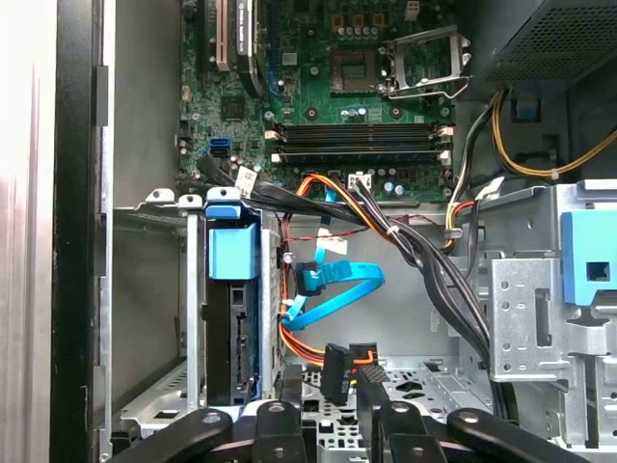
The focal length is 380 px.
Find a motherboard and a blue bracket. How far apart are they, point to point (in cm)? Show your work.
Motherboard: pixel (290, 96), depth ≈ 34.4 cm
Blue bracket: pixel (588, 229), depth ≈ 17.9 cm
Difference in the image plane ≈ 19.2 cm
Depth difference = 34.4 - 17.9 = 16.5 cm
Total distance = √(difference in the image plane² + depth difference²) = √(19.2² + 16.5²) = 25.3 cm
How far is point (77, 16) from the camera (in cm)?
19.0
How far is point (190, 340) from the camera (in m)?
0.20
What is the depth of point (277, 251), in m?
0.26
